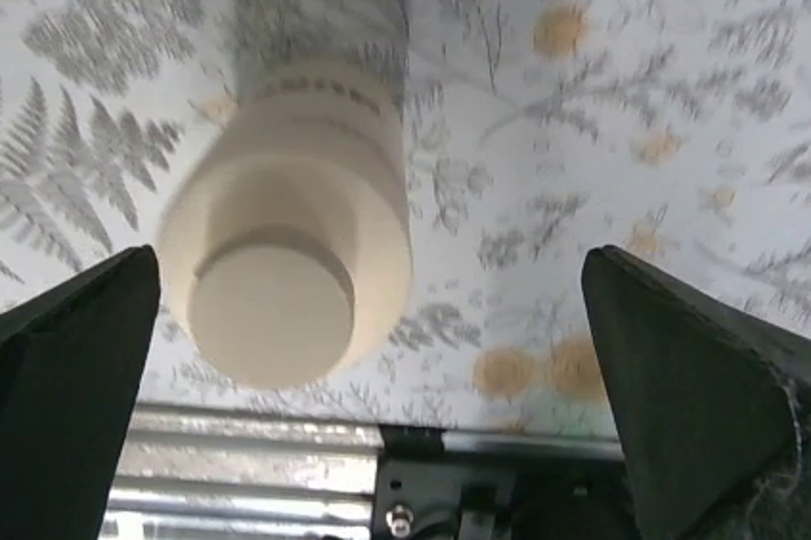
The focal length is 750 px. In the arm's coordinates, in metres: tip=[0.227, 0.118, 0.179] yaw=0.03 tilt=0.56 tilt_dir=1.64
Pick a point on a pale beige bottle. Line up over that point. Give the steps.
Pale beige bottle: at (282, 240)
Going straight down, the gripper lands at: (379, 175)
Offset right in the image ≈ -0.022 m
Offset up in the image ≈ -0.005 m
Image right, in the arm's axes = (cos(yaw), sin(yaw)) = (cos(0.03), sin(0.03)) = (1.000, 0.030)
Image up, in the arm's axes = (-sin(yaw), cos(yaw)) = (-0.030, 1.000)
Move = offset right × image right + offset up × image up = -0.022 × (1.000, 0.030) + (-0.005) × (-0.030, 1.000) = (-0.022, -0.006) m
Target = tip + move = (0.227, 0.118) + (-0.022, -0.006) = (0.205, 0.112) m
Distance to move = √((-0.022)² + (-0.006)²) = 0.023 m
Lined up to begin with (within 0.02 m)? 0.023 ≥ 0.02, so no
